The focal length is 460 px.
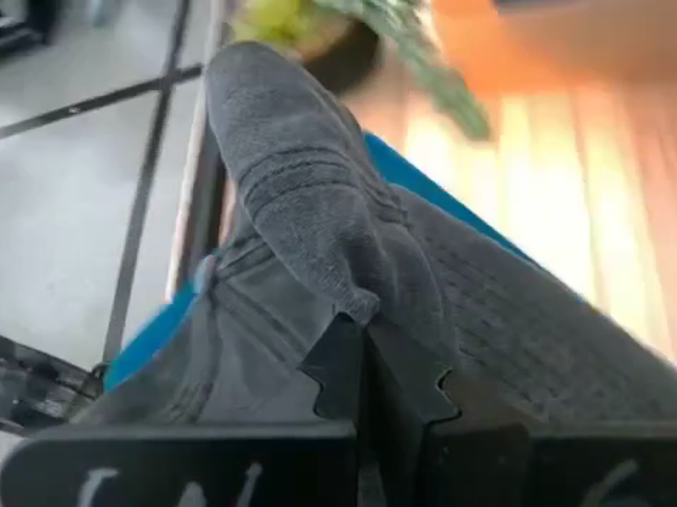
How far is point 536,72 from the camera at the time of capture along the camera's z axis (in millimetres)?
258

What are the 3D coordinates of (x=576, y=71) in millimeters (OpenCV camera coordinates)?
(130, -100, 255)

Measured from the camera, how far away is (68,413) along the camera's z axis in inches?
43.33

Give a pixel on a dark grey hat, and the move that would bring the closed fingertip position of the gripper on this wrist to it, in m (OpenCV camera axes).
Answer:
(332, 241), offset (-0.008, -0.023, 0.004)

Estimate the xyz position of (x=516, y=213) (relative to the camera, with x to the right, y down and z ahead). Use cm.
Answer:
(9.4, -2.1, 24.4)

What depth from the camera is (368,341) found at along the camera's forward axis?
8.9 cm

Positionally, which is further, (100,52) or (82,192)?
(100,52)

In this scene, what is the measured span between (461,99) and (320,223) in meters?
0.190

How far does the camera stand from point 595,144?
0.240 m

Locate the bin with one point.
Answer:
[148, 352]

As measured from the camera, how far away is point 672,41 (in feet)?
0.766

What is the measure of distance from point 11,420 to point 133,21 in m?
1.889

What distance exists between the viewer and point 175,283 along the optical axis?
0.969 feet

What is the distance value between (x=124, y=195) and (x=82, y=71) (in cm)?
90.7

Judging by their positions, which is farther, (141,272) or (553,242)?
(141,272)

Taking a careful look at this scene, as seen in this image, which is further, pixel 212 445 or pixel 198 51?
pixel 198 51

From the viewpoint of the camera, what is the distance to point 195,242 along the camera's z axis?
306 millimetres

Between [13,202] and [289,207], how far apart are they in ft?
8.077

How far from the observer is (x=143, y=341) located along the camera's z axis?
228 millimetres
